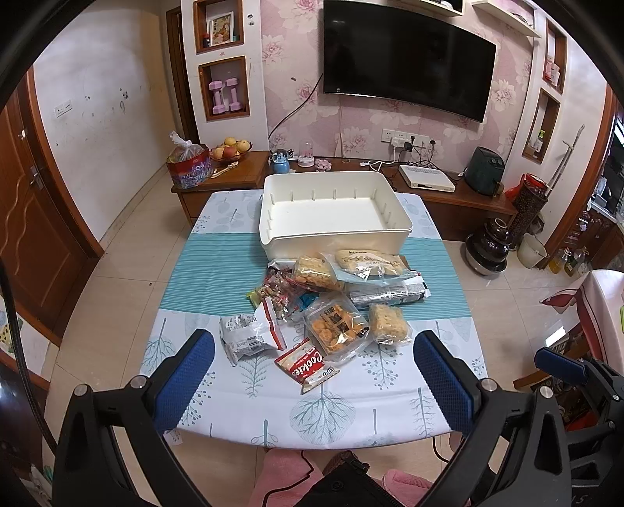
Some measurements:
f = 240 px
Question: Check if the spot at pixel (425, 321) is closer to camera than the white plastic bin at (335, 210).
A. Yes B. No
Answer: A

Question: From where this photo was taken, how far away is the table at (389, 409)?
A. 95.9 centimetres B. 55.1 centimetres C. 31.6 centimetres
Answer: C

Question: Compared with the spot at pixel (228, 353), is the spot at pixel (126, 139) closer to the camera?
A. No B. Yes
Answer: A

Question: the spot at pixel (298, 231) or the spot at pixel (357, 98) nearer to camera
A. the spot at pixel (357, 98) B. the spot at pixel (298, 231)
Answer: B

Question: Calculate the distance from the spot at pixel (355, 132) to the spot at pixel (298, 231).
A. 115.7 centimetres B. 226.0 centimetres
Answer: A

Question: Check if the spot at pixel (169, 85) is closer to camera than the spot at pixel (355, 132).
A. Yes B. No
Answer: B

